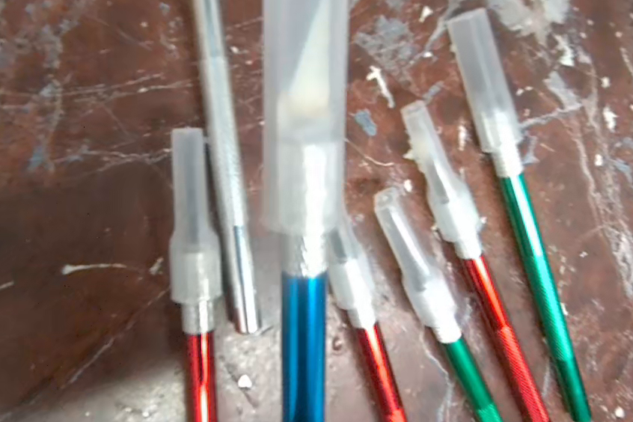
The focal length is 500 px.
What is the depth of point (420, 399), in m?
0.163
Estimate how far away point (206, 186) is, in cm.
12.5
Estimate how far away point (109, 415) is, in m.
0.129
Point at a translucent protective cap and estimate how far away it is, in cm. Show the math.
Position in the image: (472, 35)
Opposite edges: (466, 13), (511, 176)
Size in pixels = √((511 - 466)² + (176 - 13)²) = 169 px
Physical size ≈ 5.0 cm
Distance = focal length × physical size / size in pixels = 500 × 5.0 / 169 = 14.8 cm
